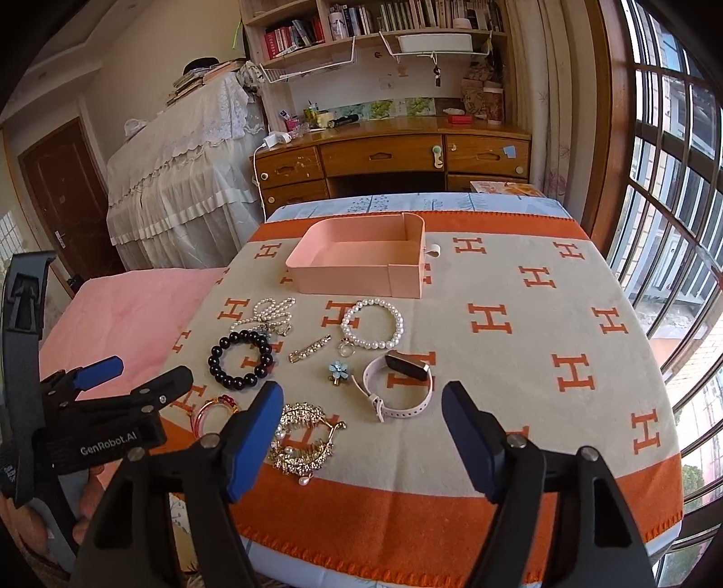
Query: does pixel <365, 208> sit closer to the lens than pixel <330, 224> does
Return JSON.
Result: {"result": false}
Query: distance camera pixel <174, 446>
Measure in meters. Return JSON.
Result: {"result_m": 0.234}
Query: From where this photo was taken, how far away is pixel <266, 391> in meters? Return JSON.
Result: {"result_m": 0.101}
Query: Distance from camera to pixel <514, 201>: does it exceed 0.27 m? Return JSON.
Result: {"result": true}
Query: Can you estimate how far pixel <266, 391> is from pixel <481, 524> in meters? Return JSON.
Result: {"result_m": 0.190}
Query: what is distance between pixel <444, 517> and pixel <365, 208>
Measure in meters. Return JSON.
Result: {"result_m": 0.523}
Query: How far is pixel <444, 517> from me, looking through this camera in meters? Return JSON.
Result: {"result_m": 0.162}
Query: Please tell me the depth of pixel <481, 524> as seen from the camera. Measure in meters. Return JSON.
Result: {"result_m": 0.149}
